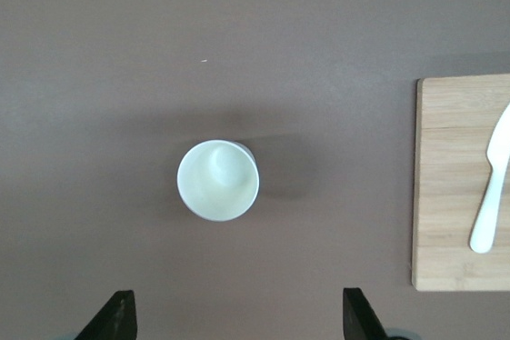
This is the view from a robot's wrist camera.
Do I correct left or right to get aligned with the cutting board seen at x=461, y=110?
Right.
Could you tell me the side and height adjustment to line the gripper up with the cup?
Left: 3.7 cm, up: 1.8 cm.
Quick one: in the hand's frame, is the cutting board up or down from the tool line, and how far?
Up: 9.4 cm.
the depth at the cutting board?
36.1 cm.
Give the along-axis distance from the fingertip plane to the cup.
24.4 cm.
